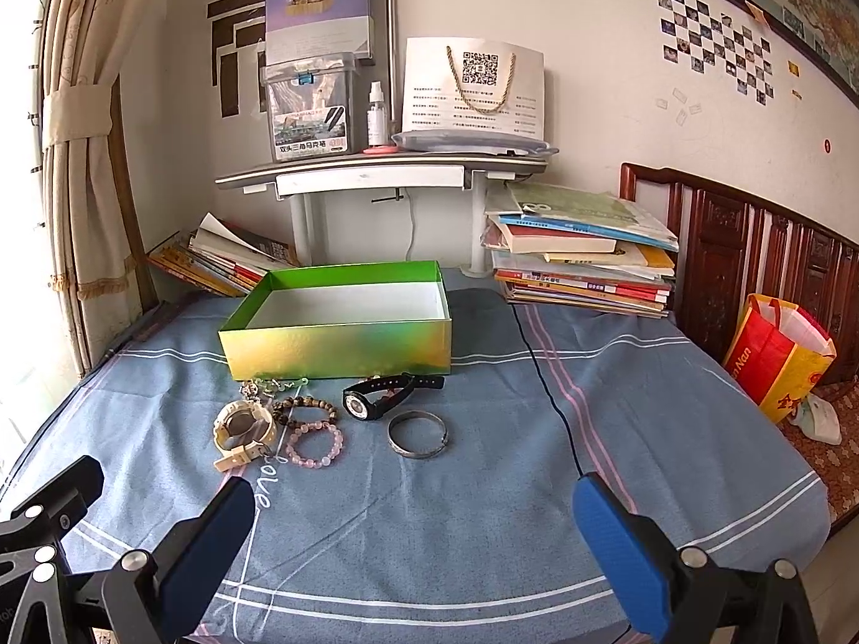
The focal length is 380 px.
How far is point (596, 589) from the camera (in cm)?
22.4
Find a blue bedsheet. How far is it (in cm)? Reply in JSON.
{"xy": [453, 564], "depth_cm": 25.6}
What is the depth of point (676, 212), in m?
0.681
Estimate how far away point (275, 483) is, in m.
0.320
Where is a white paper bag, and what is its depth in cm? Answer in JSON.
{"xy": [432, 101], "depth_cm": 51.2}
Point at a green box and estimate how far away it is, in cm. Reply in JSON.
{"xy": [325, 328], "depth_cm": 41.2}
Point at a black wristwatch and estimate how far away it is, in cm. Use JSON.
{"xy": [359, 406], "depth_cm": 38.1}
